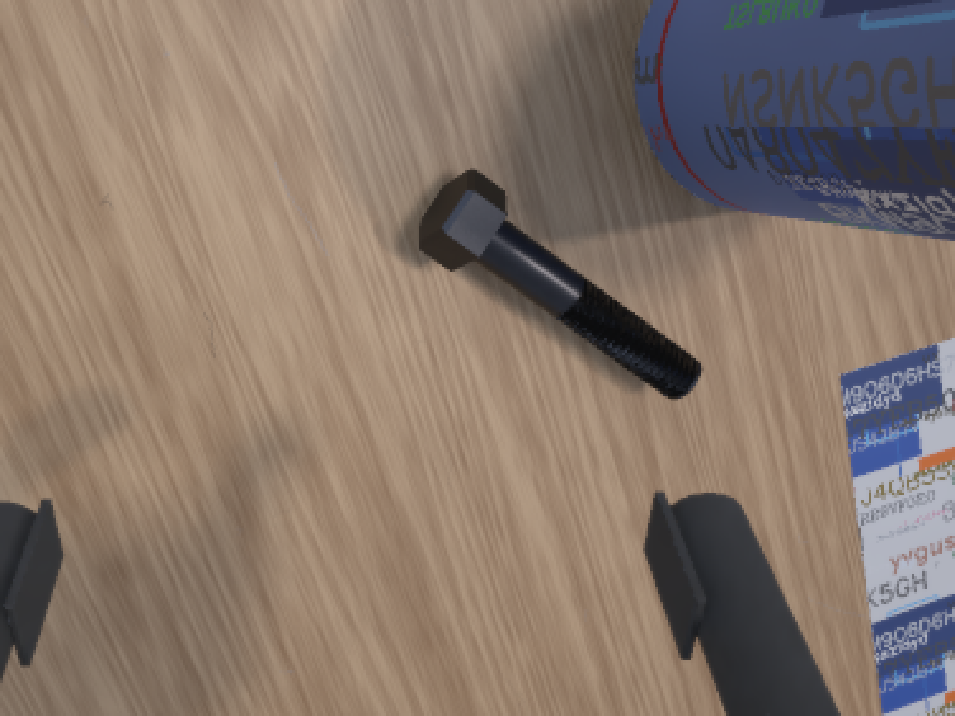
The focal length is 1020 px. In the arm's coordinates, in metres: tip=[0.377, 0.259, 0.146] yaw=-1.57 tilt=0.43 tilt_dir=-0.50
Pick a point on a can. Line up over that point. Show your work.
Can: at (867, 57)
Where the gripper would land: (248, 349)
Gap right in the picture: about 0.090 m
Gap up in the picture: about 0.060 m
Picture right, in the arm's axes = (cos(yaw), sin(yaw)) = (cos(-1.57), sin(-1.57)) = (0.001, -1.000)
Picture up, in the arm's axes = (-sin(yaw), cos(yaw)) = (1.000, 0.001)
Move = gap right * picture right + gap up * picture up = 0.090 * (0.001, -1.000) + 0.060 * (1.000, 0.001) = (0.060, -0.090) m
New position = tip + move = (0.377, 0.259) + (0.060, -0.090) = (0.437, 0.169) m
Distance to move = sqrt(0.060^2 + (-0.090)^2) = 0.108 m
Lined up before moving (within 0.02 m)? 0.108 >= 0.02, so no
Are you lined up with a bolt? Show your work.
Bolt: at (549, 283)
Where the gripper would land: (248, 349)
Gap right in the picture: about 0.066 m
Gap up in the picture: about 0.015 m
Picture right, in the arm's axes = (cos(yaw), sin(yaw)) = (cos(-1.57), sin(-1.57)) = (0.001, -1.000)
Picture up, in the arm's axes = (-sin(yaw), cos(yaw)) = (1.000, 0.001)
Move = gap right * picture right + gap up * picture up = 0.066 * (0.001, -1.000) + 0.015 * (1.000, 0.001) = (0.015, -0.066) m
New position = tip + move = (0.377, 0.259) + (0.015, -0.066) = (0.392, 0.193) m
Distance to move = sqrt(0.015^2 + (-0.066)^2) = 0.068 m
Lined up (within 0.02 m)? 0.068 >= 0.02, so no
